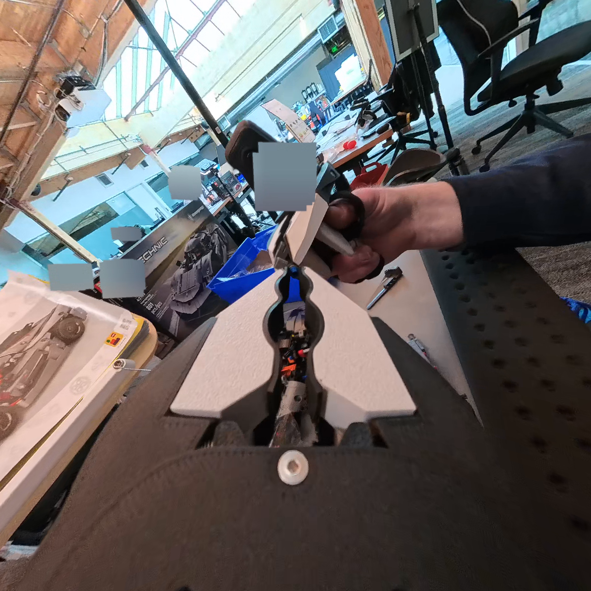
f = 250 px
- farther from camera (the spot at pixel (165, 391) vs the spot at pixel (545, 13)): the spot at pixel (545, 13)
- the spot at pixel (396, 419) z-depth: 62 mm
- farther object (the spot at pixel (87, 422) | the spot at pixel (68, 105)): the spot at pixel (68, 105)
